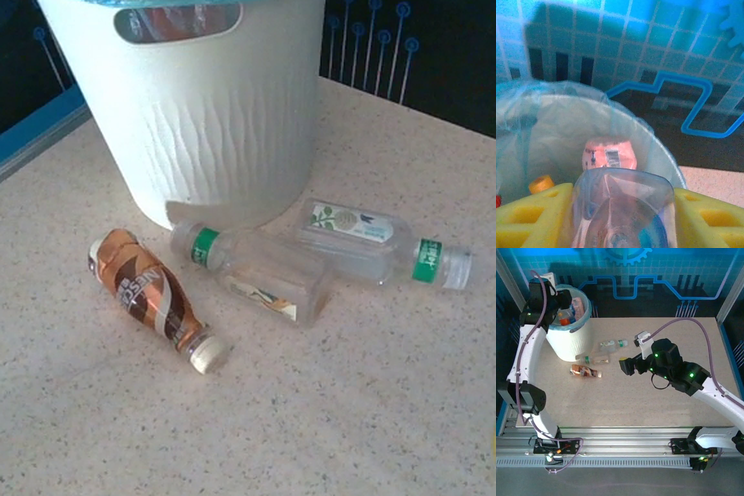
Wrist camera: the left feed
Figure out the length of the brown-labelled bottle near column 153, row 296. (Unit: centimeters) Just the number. 16.1
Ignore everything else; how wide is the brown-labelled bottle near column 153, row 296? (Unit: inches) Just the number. 2.0
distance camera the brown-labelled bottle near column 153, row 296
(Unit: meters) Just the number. 0.455
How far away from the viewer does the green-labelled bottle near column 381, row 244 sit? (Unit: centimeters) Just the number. 46.0
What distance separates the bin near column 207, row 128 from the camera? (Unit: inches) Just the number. 16.9
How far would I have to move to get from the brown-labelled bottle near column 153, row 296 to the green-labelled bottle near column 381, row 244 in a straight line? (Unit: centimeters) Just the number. 21.2
